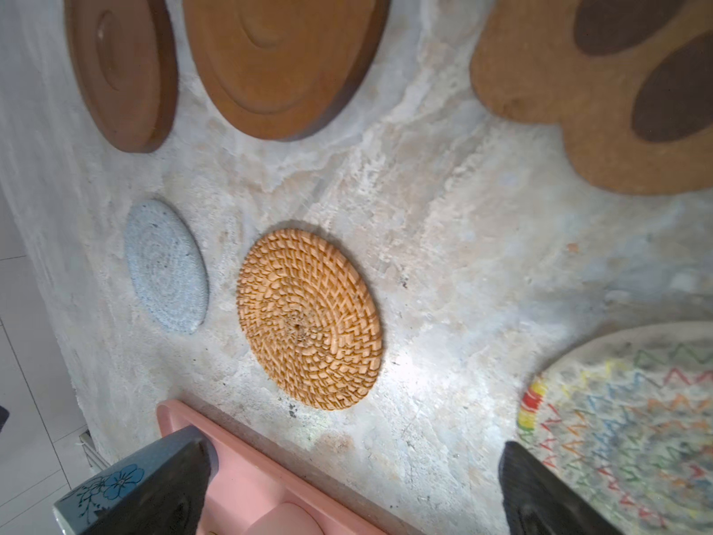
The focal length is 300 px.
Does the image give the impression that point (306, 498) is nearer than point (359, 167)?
No

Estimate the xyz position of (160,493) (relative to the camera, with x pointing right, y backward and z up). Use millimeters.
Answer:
(-47, -67, -51)

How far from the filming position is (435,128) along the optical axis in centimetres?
12.1

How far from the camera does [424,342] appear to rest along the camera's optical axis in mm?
144

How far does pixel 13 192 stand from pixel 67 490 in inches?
22.27

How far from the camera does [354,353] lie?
16.1 cm

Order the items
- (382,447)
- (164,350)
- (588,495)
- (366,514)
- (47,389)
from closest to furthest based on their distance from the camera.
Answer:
(588,495) → (382,447) → (366,514) → (164,350) → (47,389)

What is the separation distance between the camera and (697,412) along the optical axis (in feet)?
0.319

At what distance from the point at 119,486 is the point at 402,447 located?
0.752 feet

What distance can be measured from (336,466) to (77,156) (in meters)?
0.340

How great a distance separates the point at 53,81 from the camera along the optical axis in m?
0.263

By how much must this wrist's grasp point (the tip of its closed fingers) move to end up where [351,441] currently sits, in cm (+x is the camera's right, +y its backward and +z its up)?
(0.1, -9.6, -4.8)

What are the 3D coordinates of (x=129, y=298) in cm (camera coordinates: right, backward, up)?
(-23.4, -29.9, -3.0)

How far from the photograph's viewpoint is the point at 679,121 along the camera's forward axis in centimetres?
8.5

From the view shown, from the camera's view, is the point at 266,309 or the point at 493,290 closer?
the point at 493,290

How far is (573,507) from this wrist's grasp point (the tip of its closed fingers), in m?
0.059

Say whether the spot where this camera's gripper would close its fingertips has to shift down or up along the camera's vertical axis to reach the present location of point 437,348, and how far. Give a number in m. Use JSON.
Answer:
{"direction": "up", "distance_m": 0.020}

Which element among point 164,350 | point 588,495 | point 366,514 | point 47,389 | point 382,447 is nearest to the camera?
point 588,495

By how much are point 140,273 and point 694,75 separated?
33.2 cm

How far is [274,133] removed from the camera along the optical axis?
14.6 centimetres

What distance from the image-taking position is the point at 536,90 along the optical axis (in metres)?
0.098

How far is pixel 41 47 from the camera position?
25.8 cm

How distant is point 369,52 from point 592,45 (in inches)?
2.82

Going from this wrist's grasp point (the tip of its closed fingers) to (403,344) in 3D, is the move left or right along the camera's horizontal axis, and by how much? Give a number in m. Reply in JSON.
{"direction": "right", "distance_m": 0.028}

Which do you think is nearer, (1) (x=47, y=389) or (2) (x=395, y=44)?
(2) (x=395, y=44)

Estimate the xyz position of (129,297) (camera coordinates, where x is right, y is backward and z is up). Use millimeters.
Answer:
(-232, -298, -29)

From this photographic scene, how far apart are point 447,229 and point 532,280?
0.119ft
